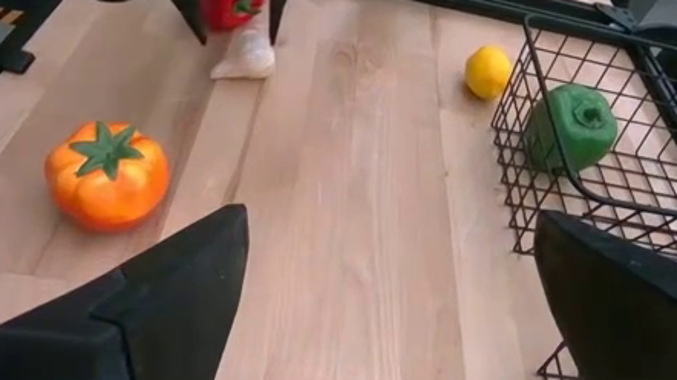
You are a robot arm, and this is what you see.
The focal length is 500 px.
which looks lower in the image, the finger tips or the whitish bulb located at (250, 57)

the finger tips

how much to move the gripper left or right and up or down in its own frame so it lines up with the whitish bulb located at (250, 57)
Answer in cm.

left 11.2 / down 3.9

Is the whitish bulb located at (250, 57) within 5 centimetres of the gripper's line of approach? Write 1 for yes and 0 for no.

0

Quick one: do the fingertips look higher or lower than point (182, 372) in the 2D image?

higher

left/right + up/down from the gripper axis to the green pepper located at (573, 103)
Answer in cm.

right 20.1 / down 7.4

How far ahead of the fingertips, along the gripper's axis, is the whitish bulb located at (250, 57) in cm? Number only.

40.1

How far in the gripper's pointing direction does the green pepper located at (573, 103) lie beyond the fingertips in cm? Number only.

35.9

